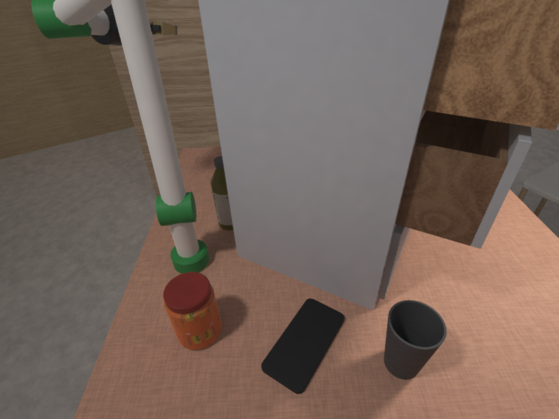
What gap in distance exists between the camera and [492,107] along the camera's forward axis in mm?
343

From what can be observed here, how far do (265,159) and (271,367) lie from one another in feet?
1.02

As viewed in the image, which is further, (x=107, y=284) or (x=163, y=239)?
(x=107, y=284)

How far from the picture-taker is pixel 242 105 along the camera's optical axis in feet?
1.54

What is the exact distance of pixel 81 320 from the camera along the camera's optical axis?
1.68 metres

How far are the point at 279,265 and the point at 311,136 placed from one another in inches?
11.22

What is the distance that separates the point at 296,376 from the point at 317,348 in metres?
0.05

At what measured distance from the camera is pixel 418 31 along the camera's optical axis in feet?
1.05

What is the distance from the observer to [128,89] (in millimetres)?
1979

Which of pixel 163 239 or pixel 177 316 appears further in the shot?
pixel 163 239

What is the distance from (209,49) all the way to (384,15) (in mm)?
229

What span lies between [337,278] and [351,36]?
1.234 feet

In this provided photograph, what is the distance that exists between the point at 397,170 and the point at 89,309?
5.981 feet

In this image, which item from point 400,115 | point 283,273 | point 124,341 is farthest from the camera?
point 283,273

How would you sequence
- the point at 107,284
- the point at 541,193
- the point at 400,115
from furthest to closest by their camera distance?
the point at 107,284
the point at 541,193
the point at 400,115

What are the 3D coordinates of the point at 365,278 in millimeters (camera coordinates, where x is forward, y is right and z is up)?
(545, 140, -111)

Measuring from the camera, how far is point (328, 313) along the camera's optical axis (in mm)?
568

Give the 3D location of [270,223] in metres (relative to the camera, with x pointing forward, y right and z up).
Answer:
(0.582, -0.015, -0.024)

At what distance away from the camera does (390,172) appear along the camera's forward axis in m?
0.42

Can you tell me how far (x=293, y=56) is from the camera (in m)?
0.39

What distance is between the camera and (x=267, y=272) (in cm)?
65.5

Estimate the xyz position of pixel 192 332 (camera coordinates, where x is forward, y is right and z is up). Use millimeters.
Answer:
(498, -129, -182)

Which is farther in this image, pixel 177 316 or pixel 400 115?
pixel 177 316
